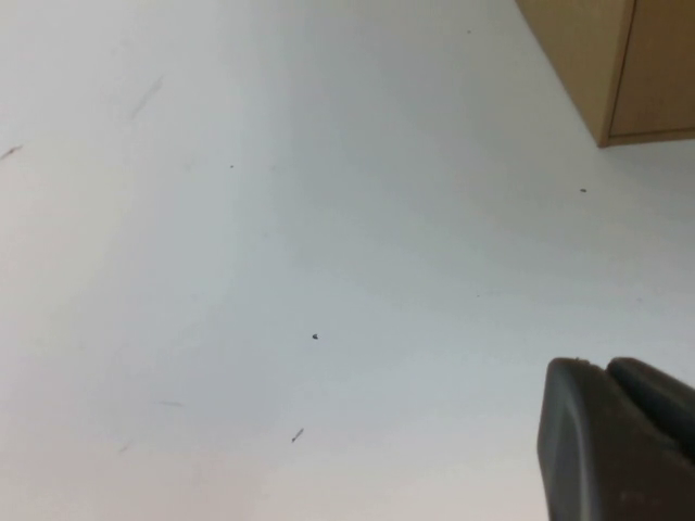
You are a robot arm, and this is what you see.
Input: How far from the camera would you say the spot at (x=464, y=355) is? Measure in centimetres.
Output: 25.7 centimetres
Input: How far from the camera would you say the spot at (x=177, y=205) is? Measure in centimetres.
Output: 33.6 centimetres
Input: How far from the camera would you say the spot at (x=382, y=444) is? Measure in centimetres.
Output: 23.8 centimetres
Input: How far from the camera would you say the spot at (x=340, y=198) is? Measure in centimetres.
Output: 32.7 centimetres
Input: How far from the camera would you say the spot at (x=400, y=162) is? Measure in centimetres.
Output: 34.2 centimetres
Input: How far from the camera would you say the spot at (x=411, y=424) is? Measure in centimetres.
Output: 24.1 centimetres
